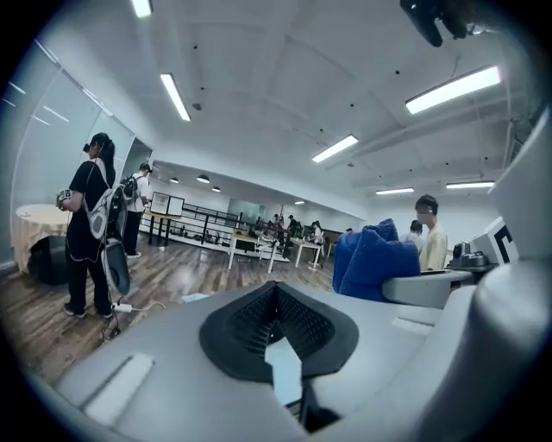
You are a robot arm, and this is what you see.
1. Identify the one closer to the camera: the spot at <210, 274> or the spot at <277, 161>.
the spot at <210, 274>
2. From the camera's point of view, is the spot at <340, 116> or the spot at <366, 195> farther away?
the spot at <366, 195>
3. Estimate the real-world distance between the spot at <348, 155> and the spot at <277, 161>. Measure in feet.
6.8ft
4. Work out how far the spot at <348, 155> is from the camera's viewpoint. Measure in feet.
10.4ft
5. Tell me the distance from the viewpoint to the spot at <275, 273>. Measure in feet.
9.6ft
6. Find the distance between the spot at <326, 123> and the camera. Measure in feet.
7.9ft
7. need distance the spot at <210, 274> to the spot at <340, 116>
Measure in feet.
13.1ft
